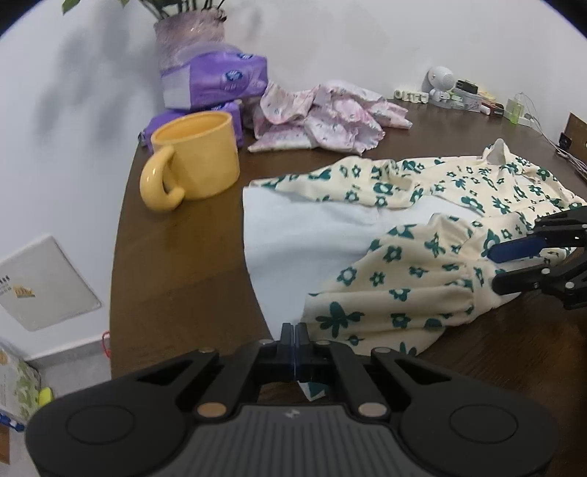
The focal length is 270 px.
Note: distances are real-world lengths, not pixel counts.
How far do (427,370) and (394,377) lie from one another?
1.4 cm

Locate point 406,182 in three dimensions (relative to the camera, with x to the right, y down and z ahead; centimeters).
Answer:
(11.9, -8.7, 26.0)

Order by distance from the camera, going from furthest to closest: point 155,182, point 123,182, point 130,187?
point 123,182 → point 130,187 → point 155,182

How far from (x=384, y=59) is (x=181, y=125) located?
0.604m

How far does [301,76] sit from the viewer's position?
1.758 feet

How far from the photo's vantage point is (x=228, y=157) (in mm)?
282

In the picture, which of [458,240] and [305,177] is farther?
[305,177]

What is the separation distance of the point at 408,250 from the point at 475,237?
0.082m

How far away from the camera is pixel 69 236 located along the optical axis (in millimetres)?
556

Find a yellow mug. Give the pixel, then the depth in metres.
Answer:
[198,161], 0.259 metres

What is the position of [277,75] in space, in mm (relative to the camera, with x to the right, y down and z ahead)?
(-37, -436, 515)

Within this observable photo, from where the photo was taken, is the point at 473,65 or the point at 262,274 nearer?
the point at 262,274

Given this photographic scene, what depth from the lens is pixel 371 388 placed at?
69mm

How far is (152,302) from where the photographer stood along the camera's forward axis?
0.200 m

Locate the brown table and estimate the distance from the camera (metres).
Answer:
[176, 264], 0.227 metres

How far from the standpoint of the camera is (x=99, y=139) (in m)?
0.447

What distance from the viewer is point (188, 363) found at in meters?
0.085

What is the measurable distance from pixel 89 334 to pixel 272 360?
1108 millimetres

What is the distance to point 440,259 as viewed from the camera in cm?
18.5
